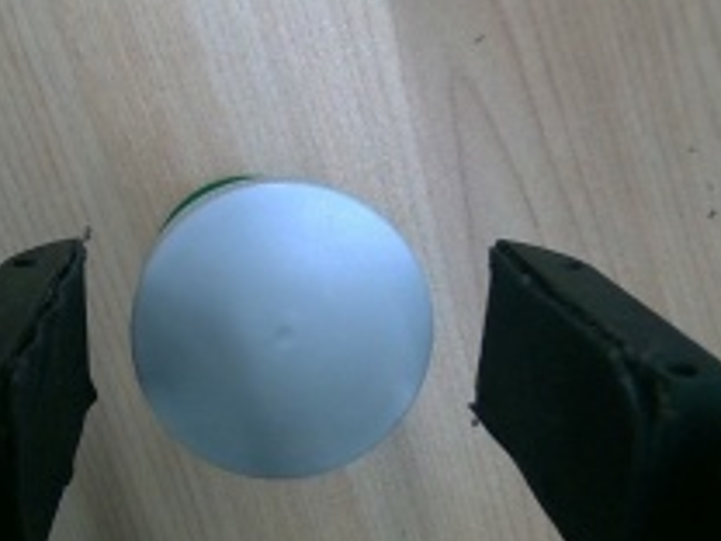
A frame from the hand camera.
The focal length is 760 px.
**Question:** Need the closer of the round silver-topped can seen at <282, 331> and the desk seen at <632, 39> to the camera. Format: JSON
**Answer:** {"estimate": "round silver-topped can"}

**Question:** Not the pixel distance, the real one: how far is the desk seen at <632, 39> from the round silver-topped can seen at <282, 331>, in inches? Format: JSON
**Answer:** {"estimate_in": 4.1}

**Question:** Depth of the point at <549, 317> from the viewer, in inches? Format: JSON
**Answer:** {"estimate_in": 3.6}

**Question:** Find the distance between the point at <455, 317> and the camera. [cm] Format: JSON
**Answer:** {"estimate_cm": 16.1}

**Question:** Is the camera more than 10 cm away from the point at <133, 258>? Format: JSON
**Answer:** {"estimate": true}

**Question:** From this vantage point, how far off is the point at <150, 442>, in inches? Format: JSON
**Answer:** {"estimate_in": 5.9}

